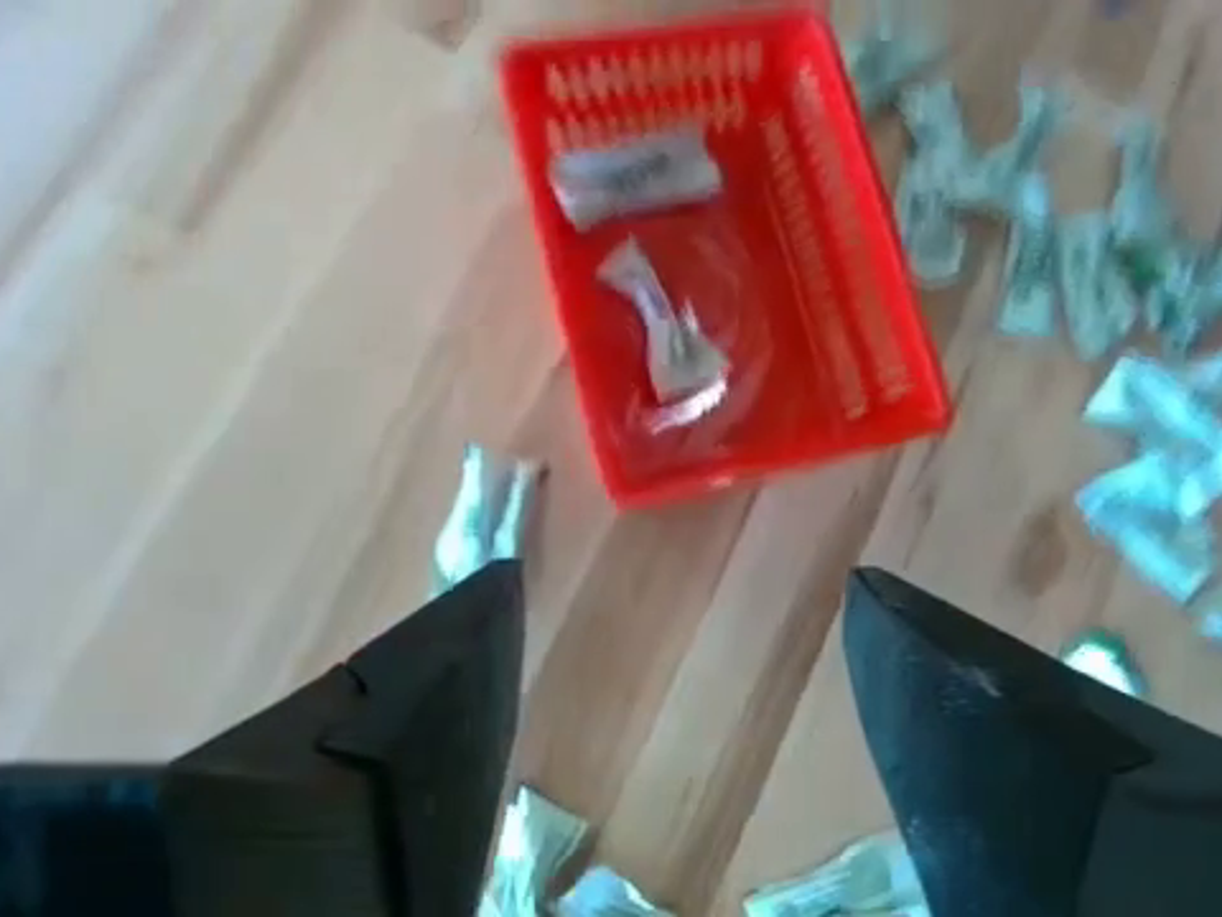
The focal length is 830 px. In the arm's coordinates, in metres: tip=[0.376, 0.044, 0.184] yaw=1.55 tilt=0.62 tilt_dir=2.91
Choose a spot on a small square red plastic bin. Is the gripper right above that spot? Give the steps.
Small square red plastic bin: at (737, 75)
Spot straight below the gripper: (576, 655)
Offset right in the image ~ 0.051 m
Offset up in the image ~ 0.200 m
Image right, in the arm's axes = (cos(yaw), sin(yaw)) = (cos(1.55), sin(1.55)) = (0.021, 1.000)
Image up, in the arm's axes = (-sin(yaw), cos(yaw)) = (-1.000, 0.021)
Move = offset right * image right + offset up * image up = 0.051 * (0.021, 1.000) + 0.200 * (-1.000, 0.021) = (-0.199, 0.055) m
Goal = tip + move = (0.376, 0.044) + (-0.199, 0.055) = (0.177, 0.099) m
Distance to move = sqrt((-0.199)**2 + 0.055**2) = 0.206 m
Lined up (within 0.02 m)? 0.206 >= 0.02, so no
